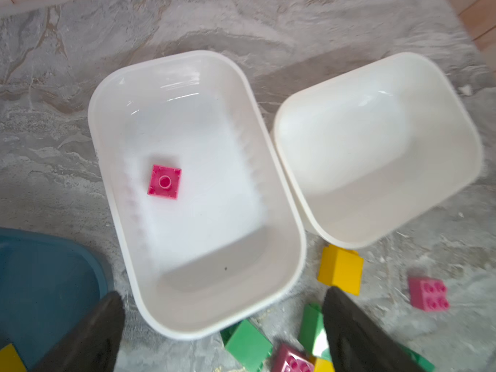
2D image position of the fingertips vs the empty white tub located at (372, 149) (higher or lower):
Lower.
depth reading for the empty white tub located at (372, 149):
338 mm.
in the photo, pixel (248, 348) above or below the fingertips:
Below.
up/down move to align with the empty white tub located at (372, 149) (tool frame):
48 mm down.
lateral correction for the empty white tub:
212 mm right.
